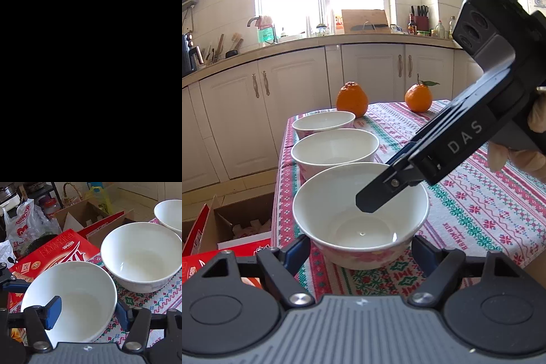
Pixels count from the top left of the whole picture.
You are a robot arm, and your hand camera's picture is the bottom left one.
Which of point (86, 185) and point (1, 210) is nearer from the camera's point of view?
point (1, 210)

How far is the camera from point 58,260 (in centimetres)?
50.9

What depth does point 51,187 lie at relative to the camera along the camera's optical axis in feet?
3.781

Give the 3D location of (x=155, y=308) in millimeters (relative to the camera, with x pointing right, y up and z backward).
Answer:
(84, -47, -187)

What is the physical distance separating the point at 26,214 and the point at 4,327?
107.0 centimetres

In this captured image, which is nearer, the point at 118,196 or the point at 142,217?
the point at 142,217

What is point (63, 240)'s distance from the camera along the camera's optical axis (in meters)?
0.577

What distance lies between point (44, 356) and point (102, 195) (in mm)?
1261

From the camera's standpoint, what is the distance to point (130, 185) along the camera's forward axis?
1357mm

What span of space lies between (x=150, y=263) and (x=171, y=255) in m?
0.039

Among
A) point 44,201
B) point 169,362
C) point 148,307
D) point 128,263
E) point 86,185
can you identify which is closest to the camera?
point 169,362

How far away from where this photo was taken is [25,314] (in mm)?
87

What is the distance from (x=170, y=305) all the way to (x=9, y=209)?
1200mm

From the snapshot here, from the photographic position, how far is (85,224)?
1037 millimetres

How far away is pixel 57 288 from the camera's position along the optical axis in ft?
0.603

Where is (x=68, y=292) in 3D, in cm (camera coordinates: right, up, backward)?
(-2.7, -2.3, -18.3)

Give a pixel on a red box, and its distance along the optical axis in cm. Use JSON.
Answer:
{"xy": [55, 254], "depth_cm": 53.4}

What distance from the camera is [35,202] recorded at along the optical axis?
49.75 inches
